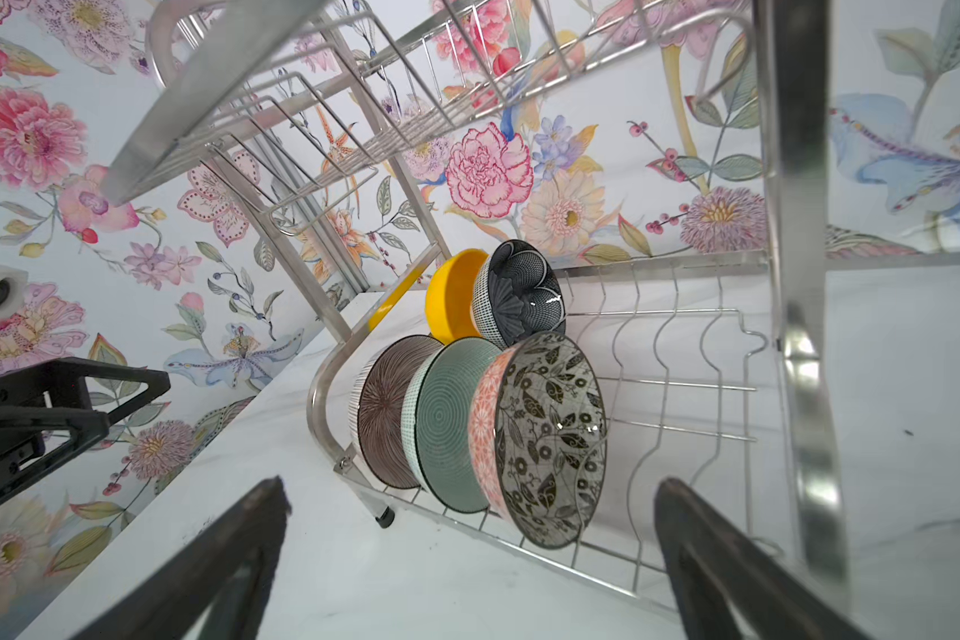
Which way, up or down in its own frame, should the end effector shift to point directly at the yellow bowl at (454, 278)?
down
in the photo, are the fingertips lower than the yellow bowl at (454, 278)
yes
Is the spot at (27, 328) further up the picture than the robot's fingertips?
yes
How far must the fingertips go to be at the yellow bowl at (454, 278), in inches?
11.1 inches
